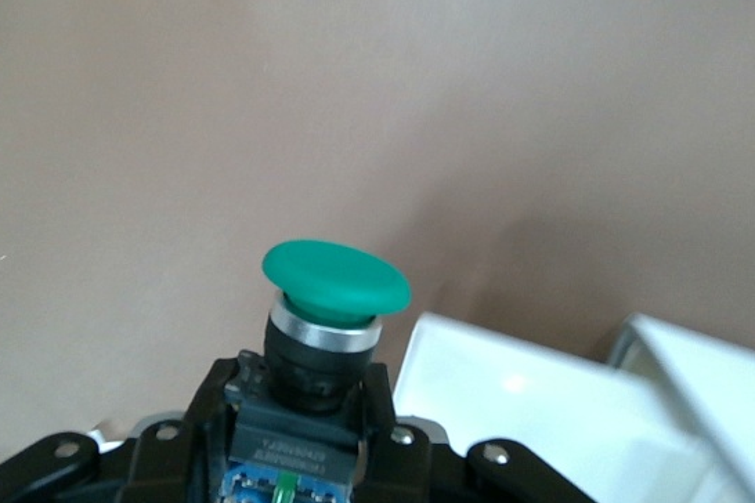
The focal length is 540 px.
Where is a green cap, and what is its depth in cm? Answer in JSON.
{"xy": [336, 286], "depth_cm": 13.2}
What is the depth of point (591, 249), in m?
0.399
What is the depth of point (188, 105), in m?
0.438
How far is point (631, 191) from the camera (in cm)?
38.4
